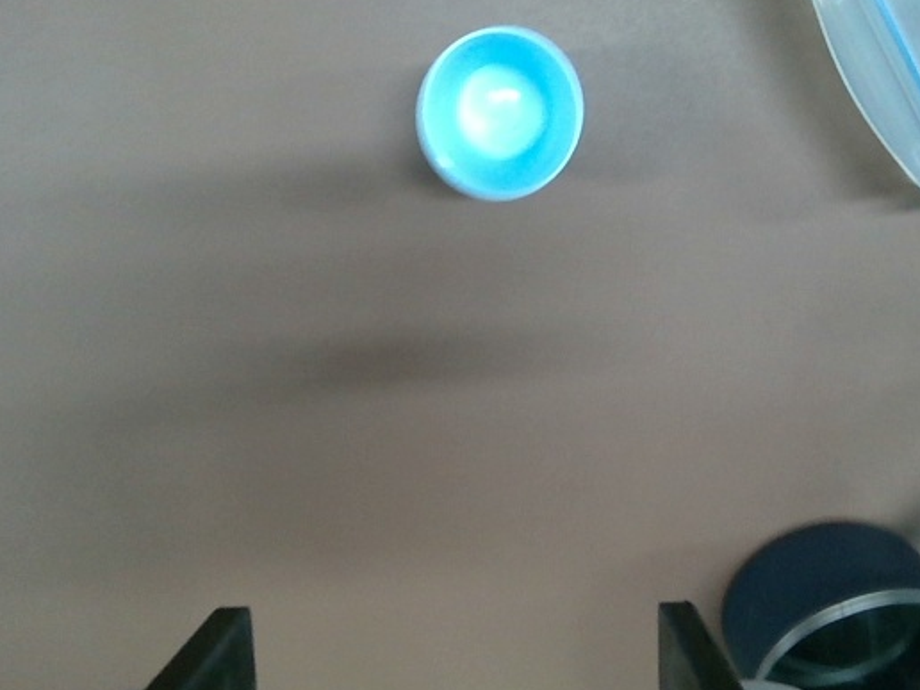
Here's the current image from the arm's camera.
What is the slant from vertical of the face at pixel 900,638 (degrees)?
75
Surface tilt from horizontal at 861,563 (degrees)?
89
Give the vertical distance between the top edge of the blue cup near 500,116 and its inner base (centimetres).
4.4
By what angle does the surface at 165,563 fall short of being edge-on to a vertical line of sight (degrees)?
90
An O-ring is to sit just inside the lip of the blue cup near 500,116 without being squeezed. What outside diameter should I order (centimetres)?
7.7
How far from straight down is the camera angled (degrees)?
20
